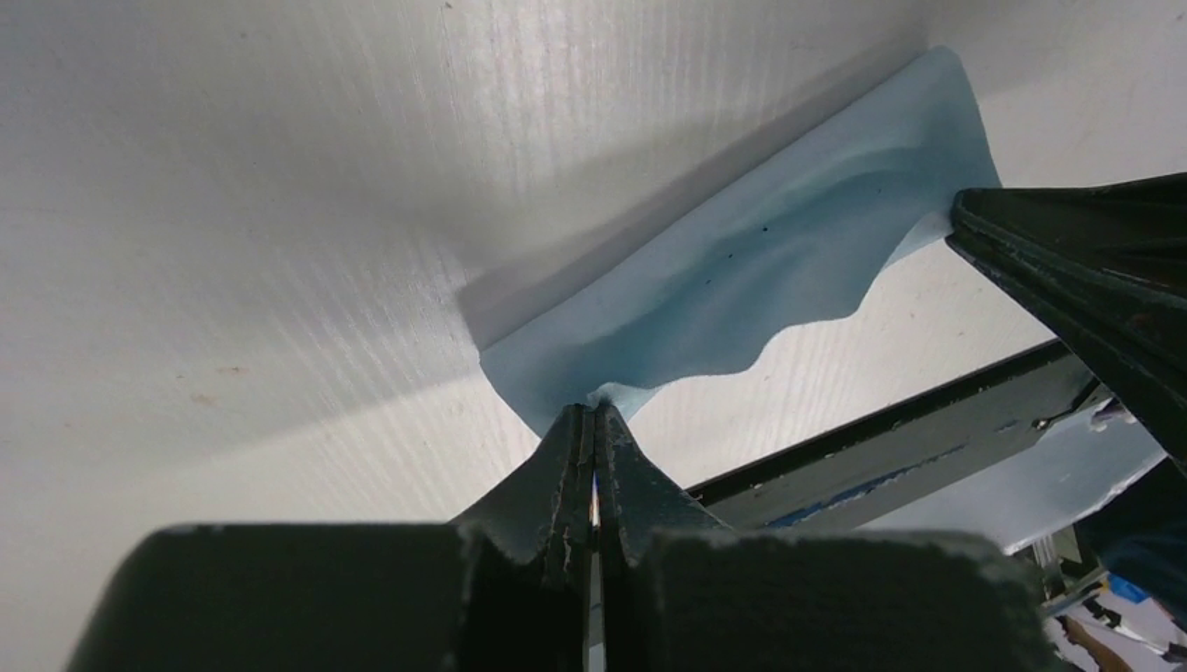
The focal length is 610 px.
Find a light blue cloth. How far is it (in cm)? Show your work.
Position in the image: (764, 265)
Opposite edges: (528, 425), (980, 122)
Size in the image = √((980 - 528)² + (425 - 122)²) = 544 px
Physical size ≈ 14.1 cm
Distance from the camera = focal length · physical size / size in the image = 610 · 14.1 / 544 = 15.8 cm
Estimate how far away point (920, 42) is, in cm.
15.4
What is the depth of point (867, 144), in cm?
15.4
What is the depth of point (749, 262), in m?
0.161
